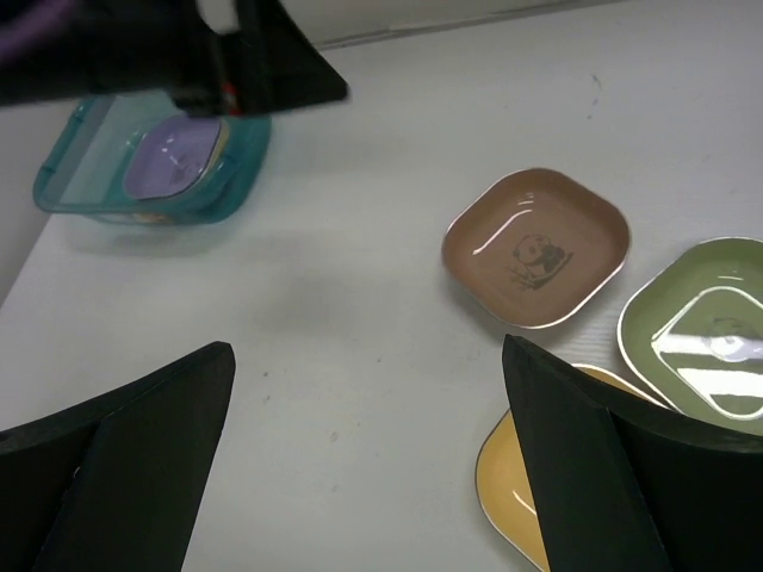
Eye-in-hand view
If the robot picked up the brown plate at pixel <539, 243>, which horizontal direction would it need to carry it to reach the light green plate at pixel <689, 330>?
right
Up or down in the image: which way must the light green plate at pixel <689, 330> move to reach the brown plate at pixel <539, 243>?
up
